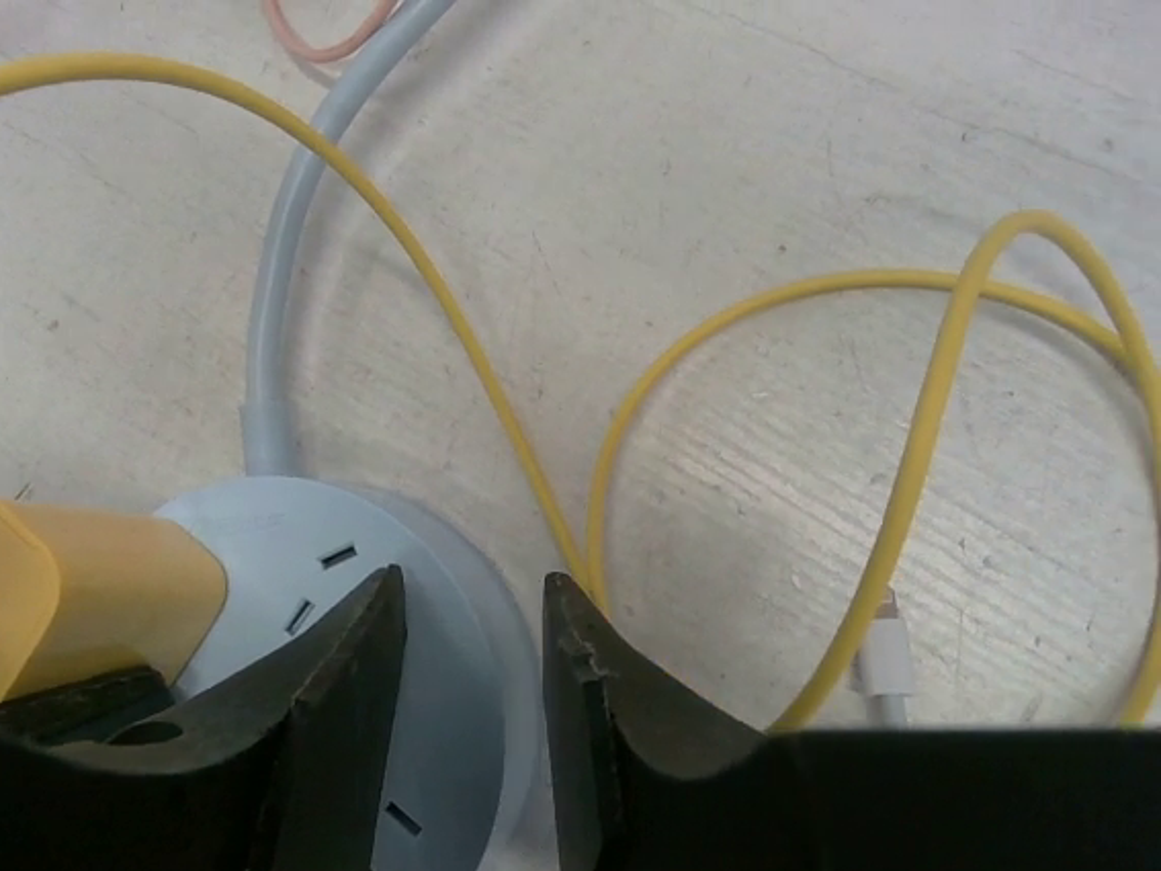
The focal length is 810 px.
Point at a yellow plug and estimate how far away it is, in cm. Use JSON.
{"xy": [70, 595], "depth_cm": 11.9}
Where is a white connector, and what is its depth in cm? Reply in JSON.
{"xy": [885, 675], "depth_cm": 15.1}
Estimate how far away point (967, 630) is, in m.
0.148
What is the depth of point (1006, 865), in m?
0.031
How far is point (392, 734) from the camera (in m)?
0.140
